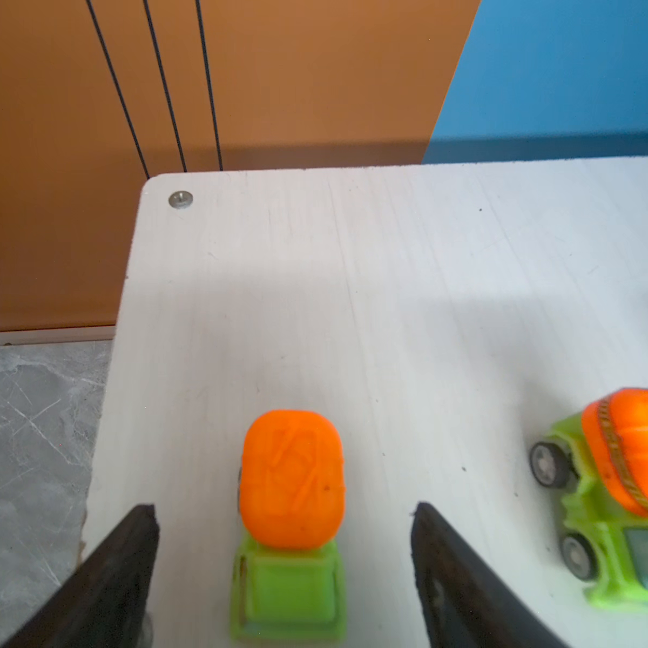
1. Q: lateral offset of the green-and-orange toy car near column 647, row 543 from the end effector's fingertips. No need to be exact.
My estimate is 4 in right.
